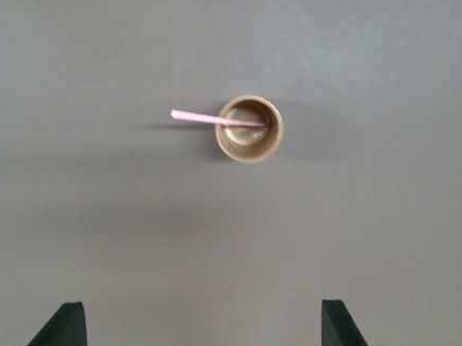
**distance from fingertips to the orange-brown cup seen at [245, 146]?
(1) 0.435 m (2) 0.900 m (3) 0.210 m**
1

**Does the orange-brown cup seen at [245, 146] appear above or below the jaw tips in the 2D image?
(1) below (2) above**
2

